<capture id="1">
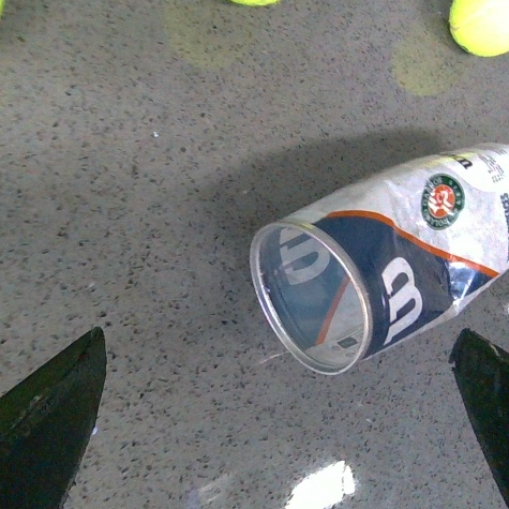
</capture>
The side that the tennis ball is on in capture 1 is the right.
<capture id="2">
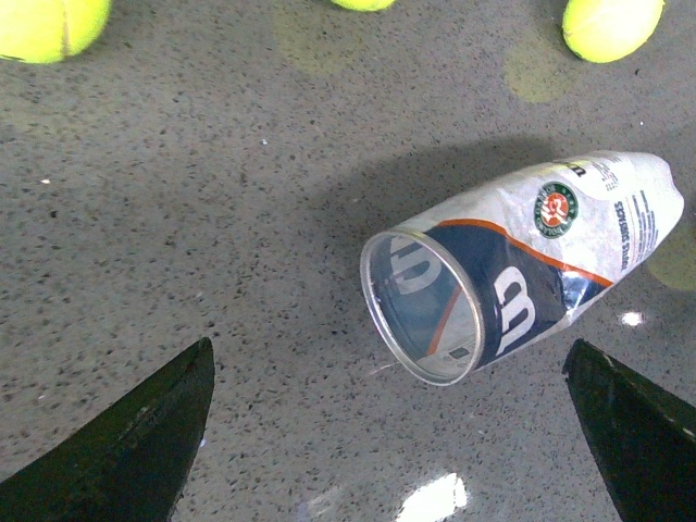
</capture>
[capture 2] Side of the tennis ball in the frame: right.
